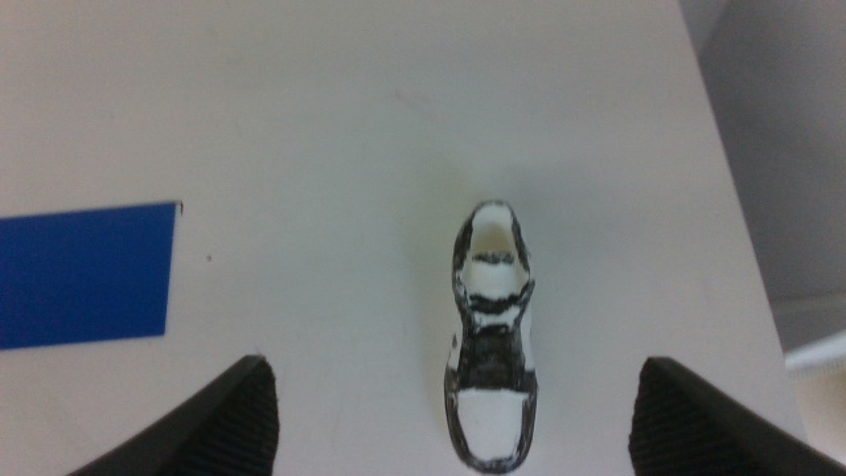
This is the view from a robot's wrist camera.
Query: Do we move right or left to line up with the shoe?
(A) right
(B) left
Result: (A) right
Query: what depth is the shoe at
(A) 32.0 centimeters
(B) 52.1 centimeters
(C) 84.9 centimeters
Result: (A) 32.0 centimeters
